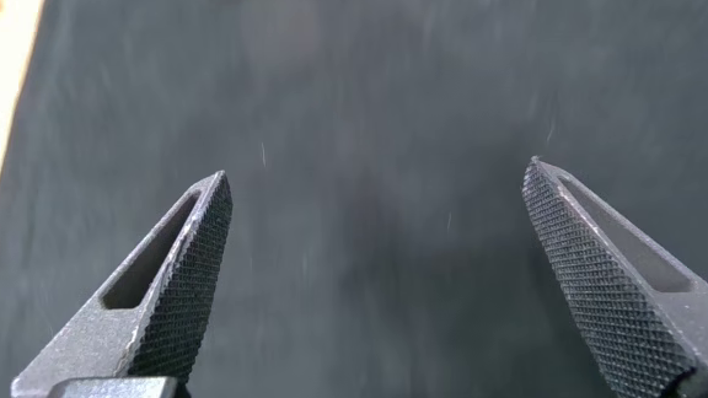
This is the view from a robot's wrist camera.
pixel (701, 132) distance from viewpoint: 0.211 metres
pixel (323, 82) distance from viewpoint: 0.281 metres
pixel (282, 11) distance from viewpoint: 0.320 metres
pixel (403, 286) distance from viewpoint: 0.212 metres
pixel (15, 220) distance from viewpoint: 0.287 metres
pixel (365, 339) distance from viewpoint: 0.206 metres
